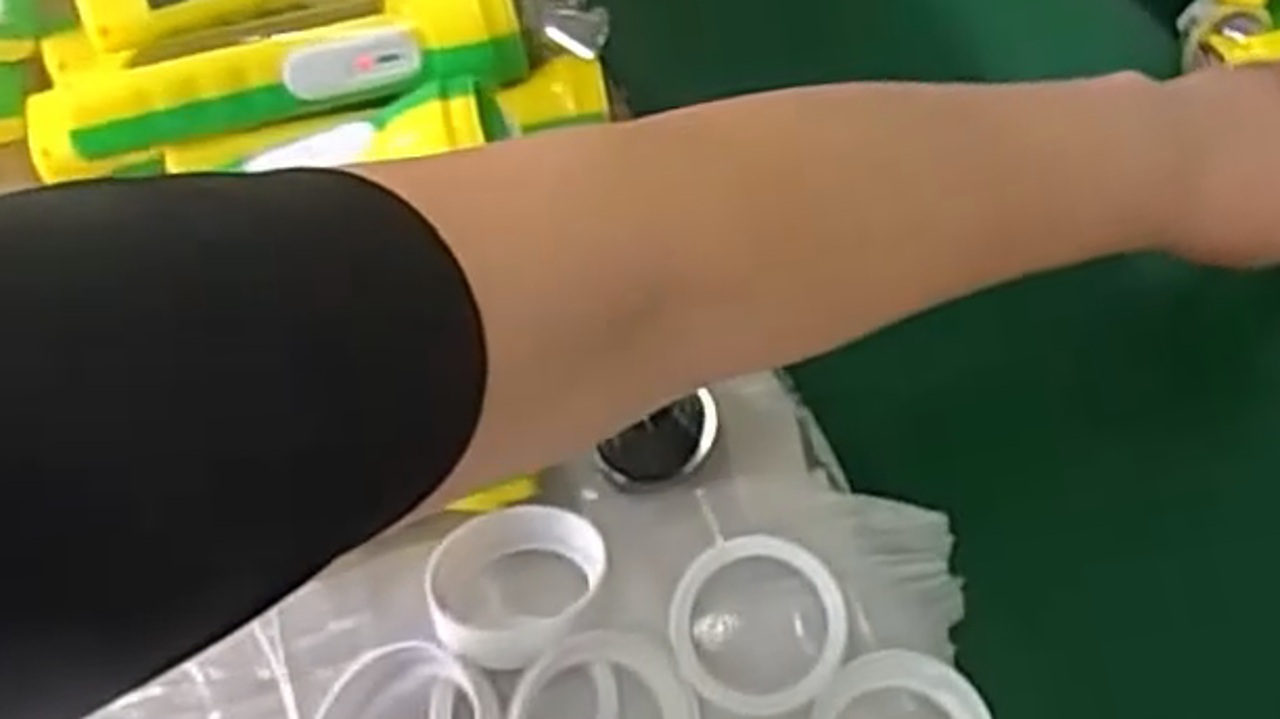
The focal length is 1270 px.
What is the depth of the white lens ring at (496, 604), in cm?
38.6
